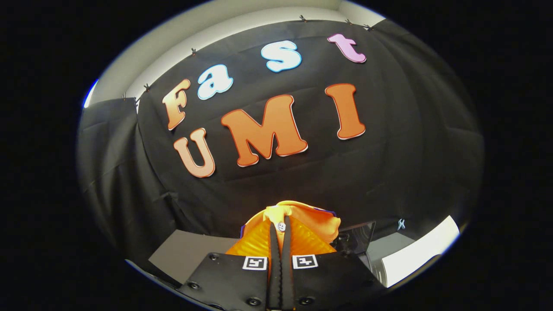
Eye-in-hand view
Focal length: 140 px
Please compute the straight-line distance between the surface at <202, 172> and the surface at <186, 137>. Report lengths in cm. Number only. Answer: 28.1
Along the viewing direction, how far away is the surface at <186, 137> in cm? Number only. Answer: 72.7
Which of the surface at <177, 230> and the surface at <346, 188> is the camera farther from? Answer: surface at <346, 188>
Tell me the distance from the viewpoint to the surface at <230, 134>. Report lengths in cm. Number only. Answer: 69.6
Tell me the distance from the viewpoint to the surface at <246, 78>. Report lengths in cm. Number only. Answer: 61.3
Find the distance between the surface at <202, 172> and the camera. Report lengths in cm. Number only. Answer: 78.5
